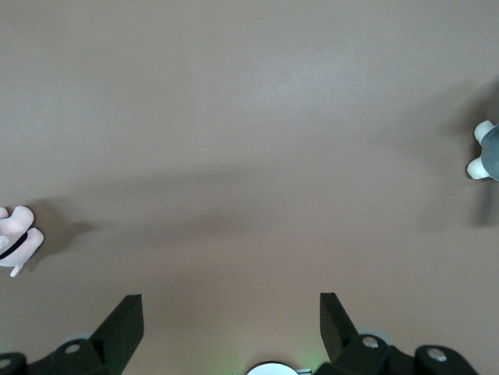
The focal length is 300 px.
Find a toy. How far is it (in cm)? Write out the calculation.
Pixel: (19, 241)
Opposite edges: (21, 206), (21, 269)
Span in pixels = 269 - 206 = 63 px
Real span ~ 13.3 cm
Depth = focal length * real span / span in pixels = 300 * 13.3 / 63 = 63.3 cm
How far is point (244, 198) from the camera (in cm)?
61.0
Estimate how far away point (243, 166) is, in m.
0.60
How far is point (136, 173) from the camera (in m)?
0.60
